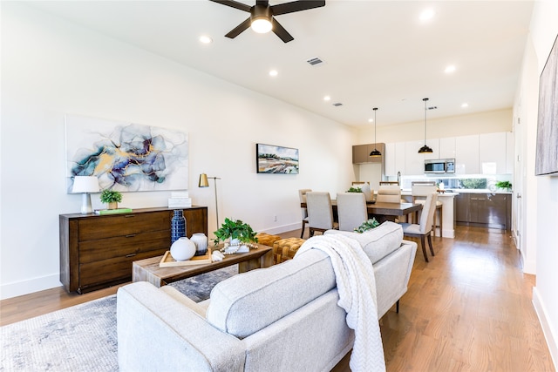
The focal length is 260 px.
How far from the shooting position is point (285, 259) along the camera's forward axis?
3023 mm

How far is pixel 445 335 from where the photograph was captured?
191 cm

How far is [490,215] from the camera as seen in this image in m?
6.08

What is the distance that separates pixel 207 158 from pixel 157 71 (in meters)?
1.42

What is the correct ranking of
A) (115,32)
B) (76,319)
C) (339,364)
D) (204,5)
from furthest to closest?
1. (115,32)
2. (204,5)
3. (76,319)
4. (339,364)

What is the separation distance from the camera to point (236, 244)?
8.30 ft

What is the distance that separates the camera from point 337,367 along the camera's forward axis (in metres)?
1.60

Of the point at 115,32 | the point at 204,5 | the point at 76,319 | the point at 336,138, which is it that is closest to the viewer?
the point at 76,319

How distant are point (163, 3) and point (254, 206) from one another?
3.41 m

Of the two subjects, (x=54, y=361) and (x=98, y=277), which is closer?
(x=54, y=361)

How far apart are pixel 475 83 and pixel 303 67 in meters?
3.20

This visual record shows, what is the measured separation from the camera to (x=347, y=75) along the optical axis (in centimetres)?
438

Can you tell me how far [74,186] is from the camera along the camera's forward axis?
280 centimetres

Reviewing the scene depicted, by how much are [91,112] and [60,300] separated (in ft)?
6.75

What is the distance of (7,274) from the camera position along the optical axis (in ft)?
8.52

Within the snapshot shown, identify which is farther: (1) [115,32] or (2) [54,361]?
(1) [115,32]

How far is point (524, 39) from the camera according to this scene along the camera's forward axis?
3.24m

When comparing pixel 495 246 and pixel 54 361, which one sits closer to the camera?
pixel 54 361

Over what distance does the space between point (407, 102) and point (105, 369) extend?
6.52 m

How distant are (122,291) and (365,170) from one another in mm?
8306

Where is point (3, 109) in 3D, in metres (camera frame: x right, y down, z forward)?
(-2.69, -0.75, 2.55)

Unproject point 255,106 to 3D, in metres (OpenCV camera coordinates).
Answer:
(-0.46, -1.57, 5.18)

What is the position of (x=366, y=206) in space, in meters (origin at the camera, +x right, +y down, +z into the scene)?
(1.33, 0.30, 3.96)
